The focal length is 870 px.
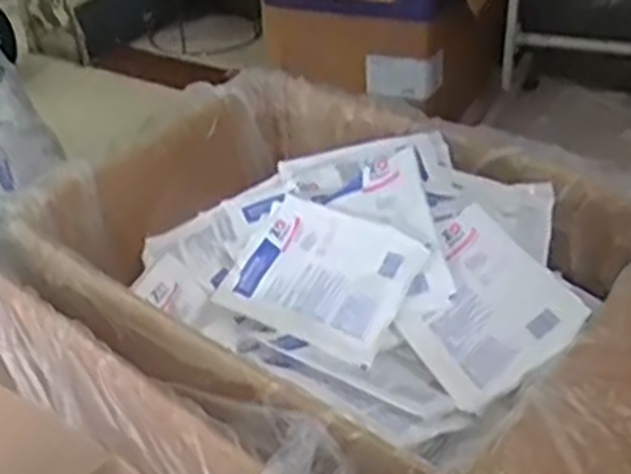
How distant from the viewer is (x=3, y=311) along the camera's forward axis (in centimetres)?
81.7

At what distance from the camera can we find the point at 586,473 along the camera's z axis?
2.083 feet

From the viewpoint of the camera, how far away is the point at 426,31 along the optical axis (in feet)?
6.610

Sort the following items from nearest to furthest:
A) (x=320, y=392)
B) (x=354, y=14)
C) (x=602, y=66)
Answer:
(x=320, y=392) < (x=354, y=14) < (x=602, y=66)

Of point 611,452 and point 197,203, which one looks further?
point 197,203

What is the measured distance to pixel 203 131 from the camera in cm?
112.4

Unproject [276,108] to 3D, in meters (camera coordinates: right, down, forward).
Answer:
(-0.053, -0.174, 1.178)

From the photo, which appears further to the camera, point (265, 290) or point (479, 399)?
point (265, 290)

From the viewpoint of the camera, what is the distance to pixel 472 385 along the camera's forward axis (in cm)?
73.9

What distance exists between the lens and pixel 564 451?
2.094ft

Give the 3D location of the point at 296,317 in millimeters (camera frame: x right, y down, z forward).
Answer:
(-17, 73, 794)

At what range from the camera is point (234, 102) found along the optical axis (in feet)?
3.783

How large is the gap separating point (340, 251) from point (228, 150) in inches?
15.06

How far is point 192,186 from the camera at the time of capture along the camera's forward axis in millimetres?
1126

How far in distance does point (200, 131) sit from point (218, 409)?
1.727 feet

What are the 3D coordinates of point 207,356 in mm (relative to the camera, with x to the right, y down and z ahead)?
(-91, 101, 735)

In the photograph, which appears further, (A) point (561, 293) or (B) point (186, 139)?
(B) point (186, 139)

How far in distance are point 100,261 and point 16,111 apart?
2.957 ft

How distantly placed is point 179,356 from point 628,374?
36.4 cm

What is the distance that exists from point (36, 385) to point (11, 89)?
118.0 cm

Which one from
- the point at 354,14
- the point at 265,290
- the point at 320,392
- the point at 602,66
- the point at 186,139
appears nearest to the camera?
the point at 320,392

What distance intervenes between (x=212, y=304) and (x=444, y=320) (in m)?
0.233

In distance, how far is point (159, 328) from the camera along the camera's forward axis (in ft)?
2.524
